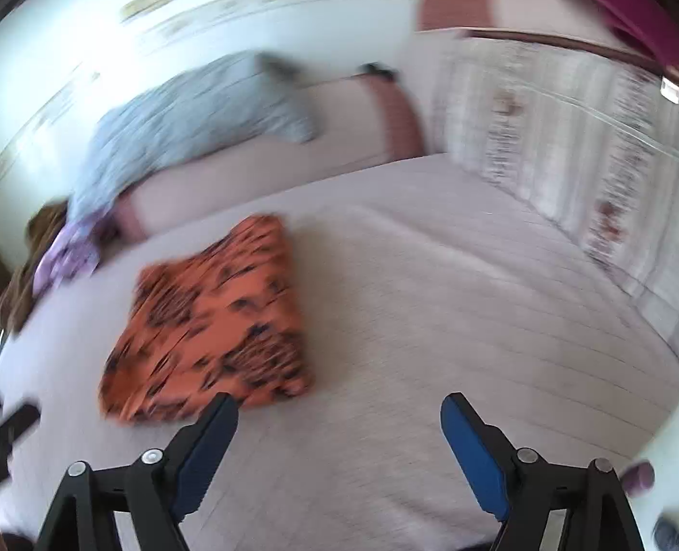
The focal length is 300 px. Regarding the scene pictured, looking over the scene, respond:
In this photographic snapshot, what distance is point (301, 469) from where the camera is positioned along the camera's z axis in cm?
20.1

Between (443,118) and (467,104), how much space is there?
8.7 cm

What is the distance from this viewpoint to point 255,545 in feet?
0.493

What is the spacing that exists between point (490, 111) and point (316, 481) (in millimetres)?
627

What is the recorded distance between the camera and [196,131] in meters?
0.523

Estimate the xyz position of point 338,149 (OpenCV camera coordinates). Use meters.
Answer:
(-0.002, -0.290, 0.637)

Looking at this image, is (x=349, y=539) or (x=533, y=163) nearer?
(x=349, y=539)

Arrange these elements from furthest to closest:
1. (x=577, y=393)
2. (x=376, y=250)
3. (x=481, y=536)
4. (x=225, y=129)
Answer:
(x=225, y=129)
(x=376, y=250)
(x=577, y=393)
(x=481, y=536)

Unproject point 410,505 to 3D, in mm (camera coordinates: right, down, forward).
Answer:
(53, 167, 166)

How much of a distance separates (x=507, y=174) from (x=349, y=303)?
403mm

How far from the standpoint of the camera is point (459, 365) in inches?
9.85

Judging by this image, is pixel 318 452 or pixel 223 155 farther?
pixel 223 155

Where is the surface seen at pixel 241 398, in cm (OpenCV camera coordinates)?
(-8.2, 10.1, 22.4)

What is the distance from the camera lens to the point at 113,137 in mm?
509

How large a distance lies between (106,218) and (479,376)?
88.3 cm

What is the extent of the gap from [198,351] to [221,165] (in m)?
0.494

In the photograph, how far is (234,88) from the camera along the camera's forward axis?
20.00 inches

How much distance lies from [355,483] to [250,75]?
0.700 m

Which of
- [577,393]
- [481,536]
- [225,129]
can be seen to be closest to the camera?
[481,536]

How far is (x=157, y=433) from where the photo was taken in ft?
0.797

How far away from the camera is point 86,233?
542mm

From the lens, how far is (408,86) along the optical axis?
654 millimetres
